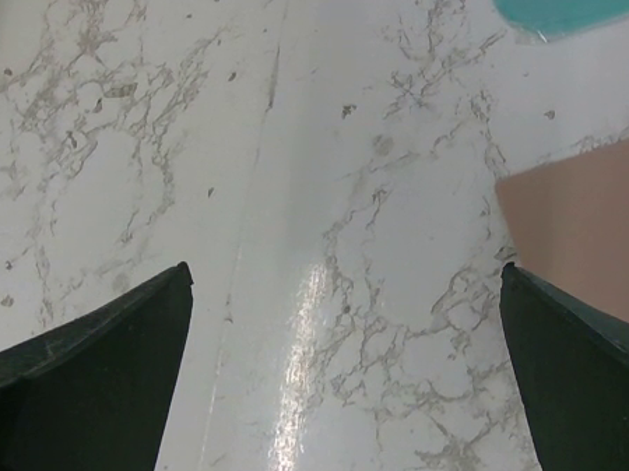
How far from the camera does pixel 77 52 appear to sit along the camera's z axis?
40.6 cm

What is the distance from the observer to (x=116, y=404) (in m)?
0.107

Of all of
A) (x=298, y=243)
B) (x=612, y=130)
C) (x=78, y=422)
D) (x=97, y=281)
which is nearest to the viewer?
(x=78, y=422)

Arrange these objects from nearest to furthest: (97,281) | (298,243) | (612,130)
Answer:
(612,130), (298,243), (97,281)

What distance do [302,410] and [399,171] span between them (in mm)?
151

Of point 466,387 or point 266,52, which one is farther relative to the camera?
point 266,52

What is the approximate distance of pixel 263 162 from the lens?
0.349 metres

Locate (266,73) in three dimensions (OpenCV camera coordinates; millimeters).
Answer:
(-31, -106, 355)

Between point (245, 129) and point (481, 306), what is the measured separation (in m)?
0.184

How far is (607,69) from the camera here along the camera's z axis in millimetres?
288

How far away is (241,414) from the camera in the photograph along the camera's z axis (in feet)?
1.103

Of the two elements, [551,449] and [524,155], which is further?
[524,155]

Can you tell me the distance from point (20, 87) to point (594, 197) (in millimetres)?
407

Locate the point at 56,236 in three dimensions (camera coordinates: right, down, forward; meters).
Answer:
(-0.179, 0.000, 0.393)

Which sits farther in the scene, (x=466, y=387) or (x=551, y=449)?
(x=466, y=387)

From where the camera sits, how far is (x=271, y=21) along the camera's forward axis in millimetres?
358

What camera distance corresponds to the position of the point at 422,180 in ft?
1.035

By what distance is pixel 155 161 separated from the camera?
1.228ft

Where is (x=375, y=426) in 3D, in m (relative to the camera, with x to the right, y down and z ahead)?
(0.034, 0.107, 0.310)

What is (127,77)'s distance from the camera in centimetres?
38.9

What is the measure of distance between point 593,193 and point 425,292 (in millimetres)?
106

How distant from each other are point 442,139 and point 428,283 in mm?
84

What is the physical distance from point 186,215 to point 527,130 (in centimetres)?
21.8
